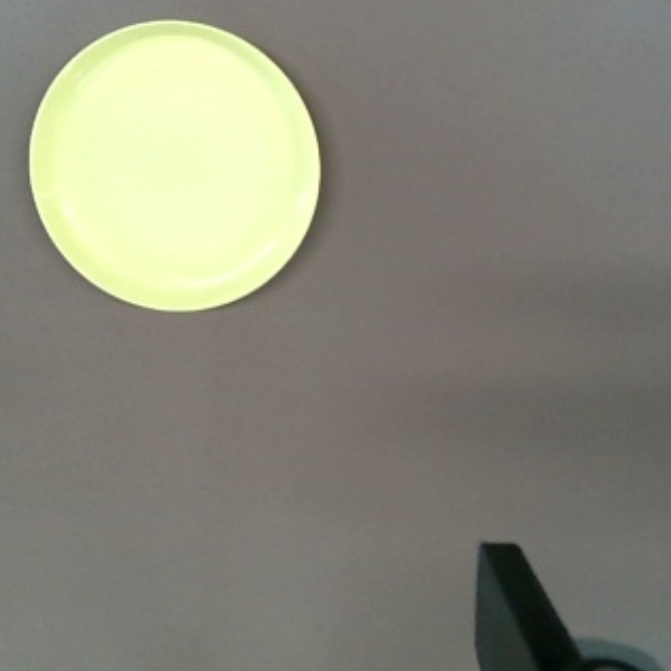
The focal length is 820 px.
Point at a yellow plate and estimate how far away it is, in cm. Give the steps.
Location: (173, 145)
Endpoints: (30, 166), (319, 166)
Span in pixels = 319 - 30 = 289 px
Actual span ≈ 18.7 cm
Depth = focal length × actual span / span in pixels = 820 × 18.7 / 289 = 53.1 cm
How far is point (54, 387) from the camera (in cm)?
57.5
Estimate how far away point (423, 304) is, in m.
0.558
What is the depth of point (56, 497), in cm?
59.2
